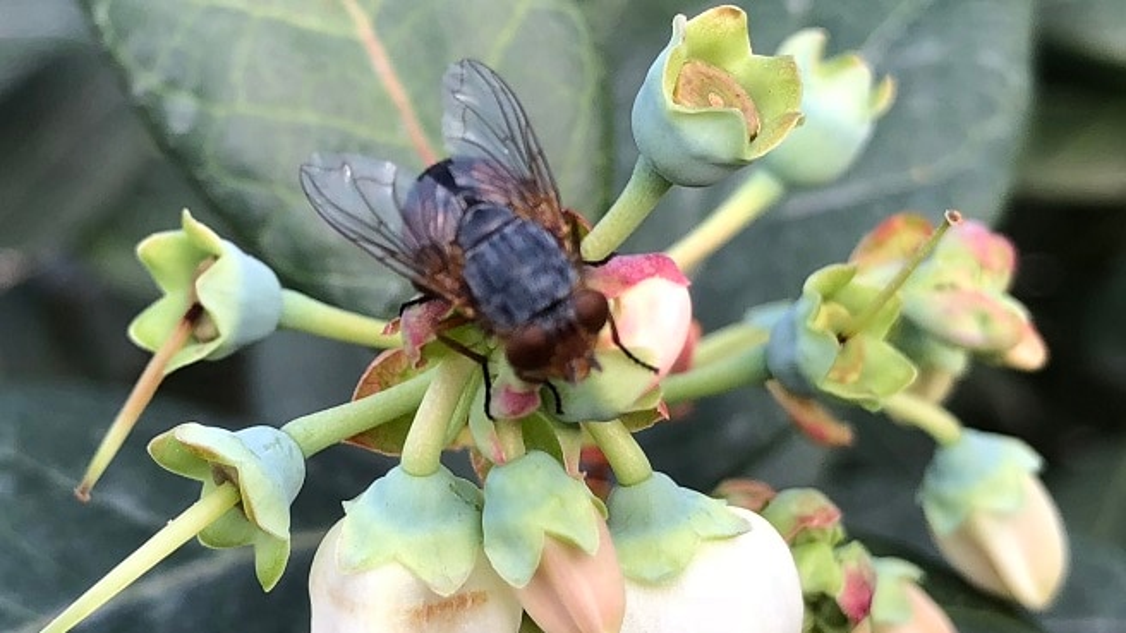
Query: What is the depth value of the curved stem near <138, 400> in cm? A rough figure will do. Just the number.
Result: 6
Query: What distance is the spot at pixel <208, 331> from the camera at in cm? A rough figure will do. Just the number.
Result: 6
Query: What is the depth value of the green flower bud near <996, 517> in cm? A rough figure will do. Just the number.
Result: 7
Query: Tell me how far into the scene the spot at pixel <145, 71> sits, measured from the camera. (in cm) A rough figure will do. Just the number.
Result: 7
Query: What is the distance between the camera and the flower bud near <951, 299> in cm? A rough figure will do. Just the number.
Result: 7
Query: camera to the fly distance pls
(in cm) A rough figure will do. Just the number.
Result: 6
